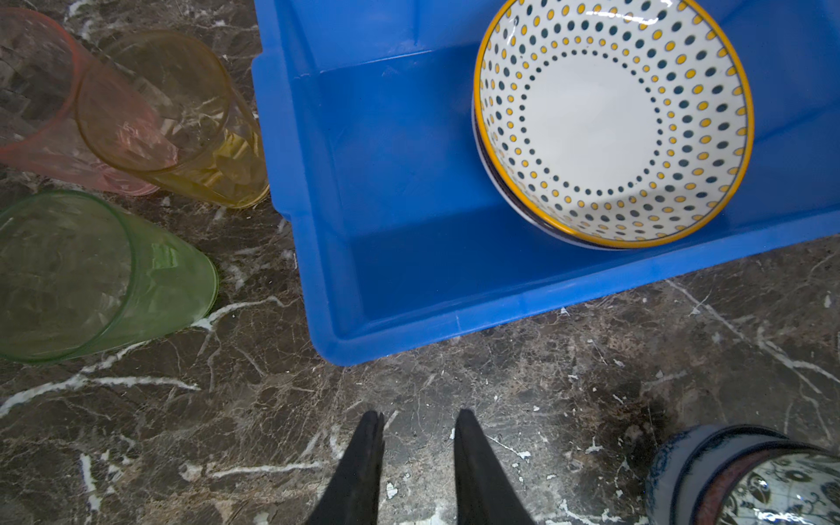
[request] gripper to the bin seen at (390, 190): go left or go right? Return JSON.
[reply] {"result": "left"}
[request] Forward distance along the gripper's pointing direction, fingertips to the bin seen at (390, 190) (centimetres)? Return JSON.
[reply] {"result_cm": 19.1}
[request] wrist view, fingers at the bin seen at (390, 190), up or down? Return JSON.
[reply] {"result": "up"}
